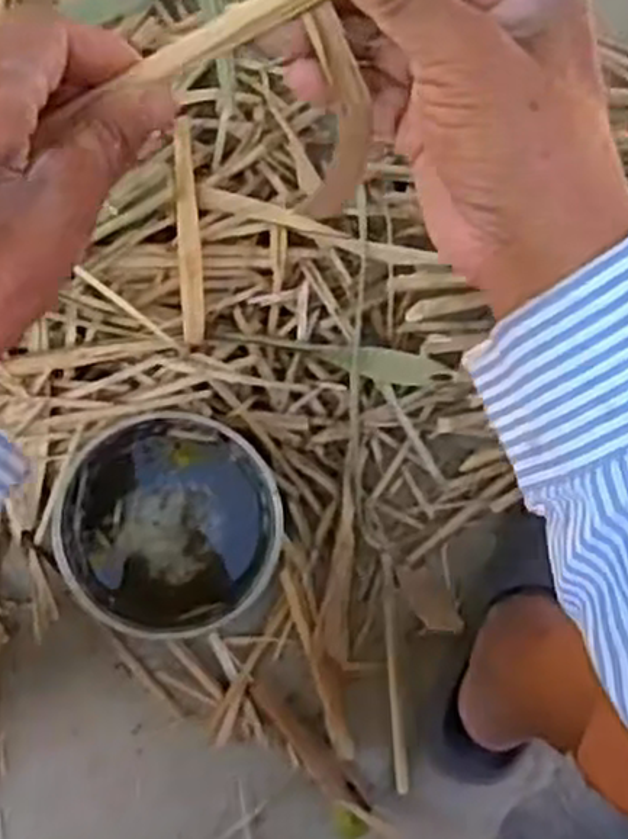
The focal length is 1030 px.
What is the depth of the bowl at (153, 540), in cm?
78.4
